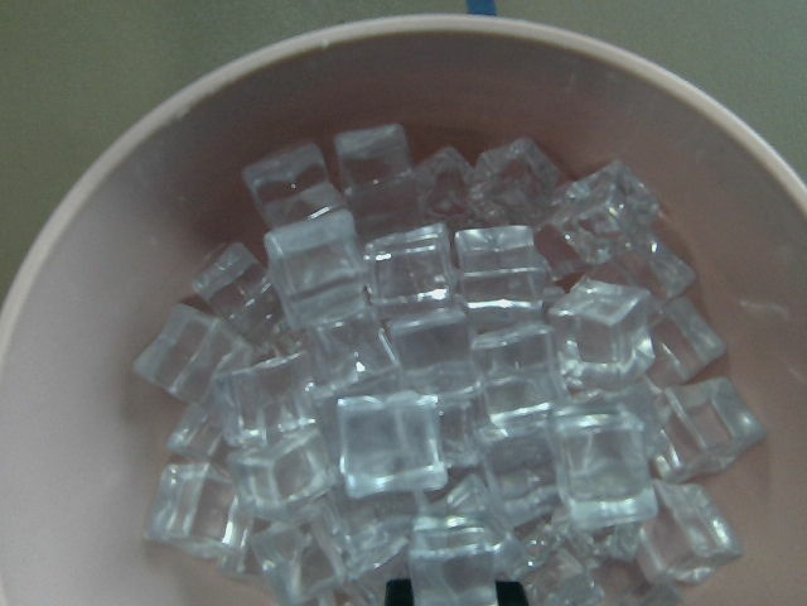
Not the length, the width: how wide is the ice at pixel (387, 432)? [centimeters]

2.2 cm

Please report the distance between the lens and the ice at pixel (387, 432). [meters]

0.135 m

